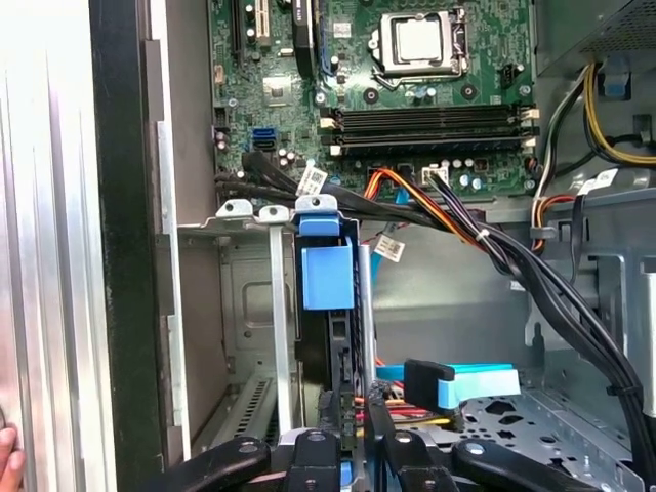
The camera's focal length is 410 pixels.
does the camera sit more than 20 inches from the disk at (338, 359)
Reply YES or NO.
NO.
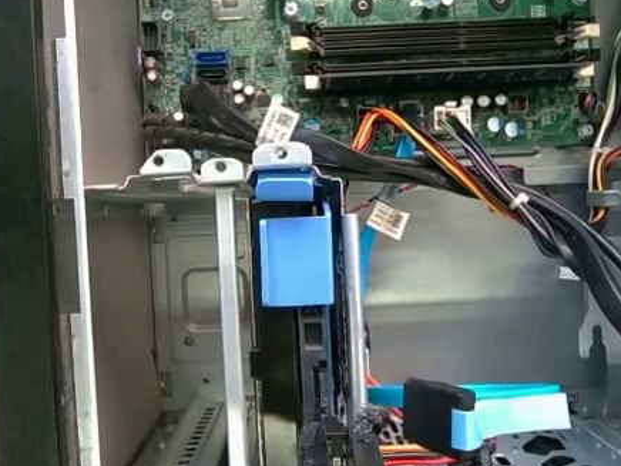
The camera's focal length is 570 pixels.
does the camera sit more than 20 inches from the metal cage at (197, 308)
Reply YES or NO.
NO.
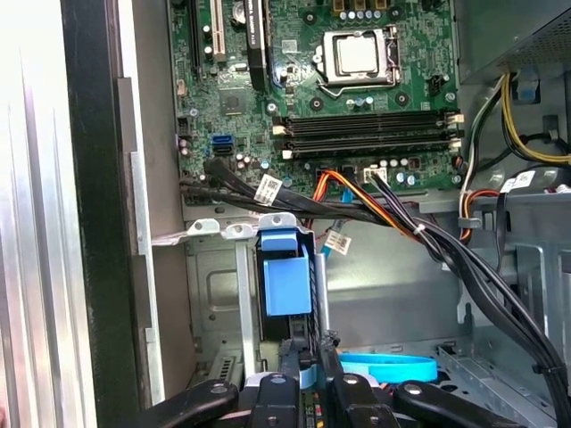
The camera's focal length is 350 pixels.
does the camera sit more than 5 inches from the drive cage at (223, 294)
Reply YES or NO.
YES.
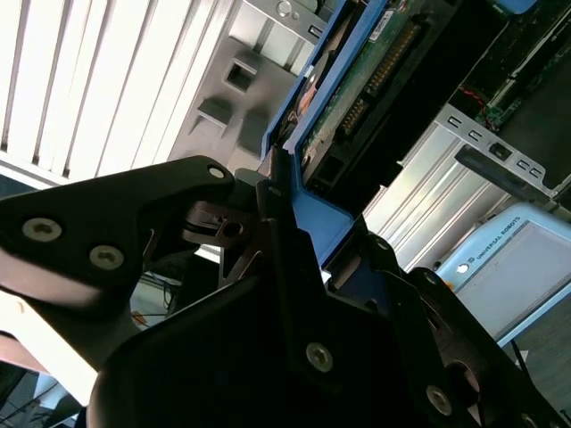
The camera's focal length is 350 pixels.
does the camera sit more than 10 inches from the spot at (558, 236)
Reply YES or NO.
YES.
